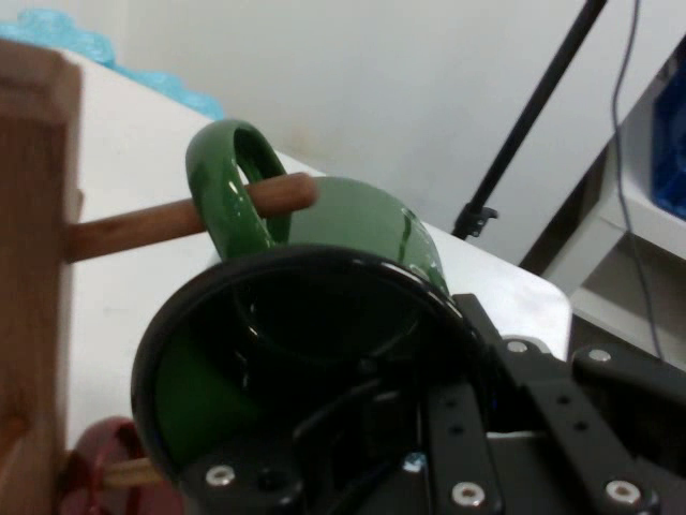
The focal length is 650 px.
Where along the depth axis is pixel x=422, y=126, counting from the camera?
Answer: roughly 1042 mm
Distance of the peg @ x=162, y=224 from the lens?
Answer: roughly 155 mm
